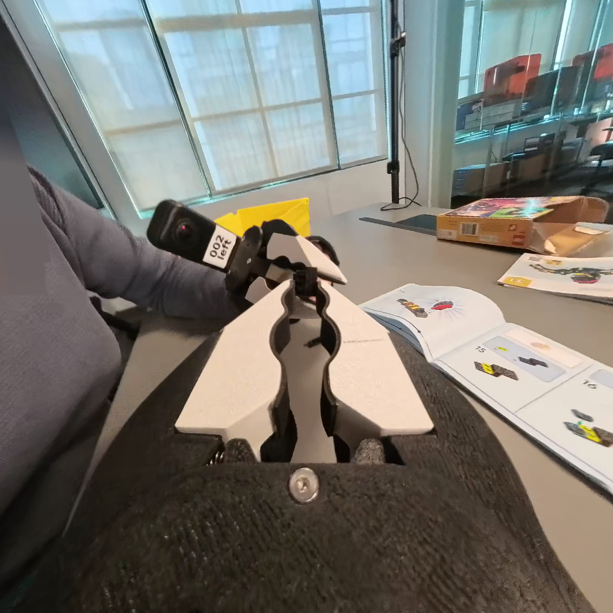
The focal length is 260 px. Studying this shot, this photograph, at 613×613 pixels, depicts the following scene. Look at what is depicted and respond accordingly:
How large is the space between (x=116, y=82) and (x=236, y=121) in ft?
3.245

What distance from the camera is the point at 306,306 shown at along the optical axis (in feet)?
0.576

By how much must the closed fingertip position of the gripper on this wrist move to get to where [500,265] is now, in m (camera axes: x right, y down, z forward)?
(0.281, -0.046, 0.219)

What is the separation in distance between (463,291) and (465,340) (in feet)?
0.208

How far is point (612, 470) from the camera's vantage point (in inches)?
5.66

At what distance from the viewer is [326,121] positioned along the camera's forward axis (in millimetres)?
2891

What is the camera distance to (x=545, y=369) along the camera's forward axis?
0.685 ft

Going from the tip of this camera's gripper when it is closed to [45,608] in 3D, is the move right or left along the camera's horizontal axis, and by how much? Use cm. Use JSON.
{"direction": "left", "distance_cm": 3.9}

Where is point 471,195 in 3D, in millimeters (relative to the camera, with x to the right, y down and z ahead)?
(2091, -1413, 3267)

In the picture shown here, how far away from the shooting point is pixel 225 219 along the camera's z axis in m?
0.642

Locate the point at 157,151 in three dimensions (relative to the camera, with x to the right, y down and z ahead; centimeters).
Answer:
(-140.5, -145.9, 242.1)

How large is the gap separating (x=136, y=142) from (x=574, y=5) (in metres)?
5.818

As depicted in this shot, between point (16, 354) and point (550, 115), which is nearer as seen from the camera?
point (16, 354)

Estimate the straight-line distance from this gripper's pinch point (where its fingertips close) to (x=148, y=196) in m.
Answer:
3.024

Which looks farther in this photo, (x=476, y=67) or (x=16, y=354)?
(x=476, y=67)

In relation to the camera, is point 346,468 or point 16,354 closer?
point 346,468

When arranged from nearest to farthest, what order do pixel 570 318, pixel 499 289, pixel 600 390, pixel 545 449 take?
pixel 545 449 → pixel 600 390 → pixel 570 318 → pixel 499 289

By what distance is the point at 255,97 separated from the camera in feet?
8.401

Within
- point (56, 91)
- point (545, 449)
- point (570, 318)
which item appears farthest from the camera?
point (56, 91)

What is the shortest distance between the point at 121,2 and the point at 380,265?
3.187m

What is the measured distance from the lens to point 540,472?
0.499 ft

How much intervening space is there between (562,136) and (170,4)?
180.44 inches

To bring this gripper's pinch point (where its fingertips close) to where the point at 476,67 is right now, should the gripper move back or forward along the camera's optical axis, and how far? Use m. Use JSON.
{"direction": "forward", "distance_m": 3.095}

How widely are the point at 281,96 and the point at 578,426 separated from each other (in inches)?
132.33

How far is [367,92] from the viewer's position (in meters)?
2.945

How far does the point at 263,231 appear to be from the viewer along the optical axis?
25.4 centimetres

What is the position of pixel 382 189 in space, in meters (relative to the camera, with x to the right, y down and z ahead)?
(0.988, -1.522, 3.337)
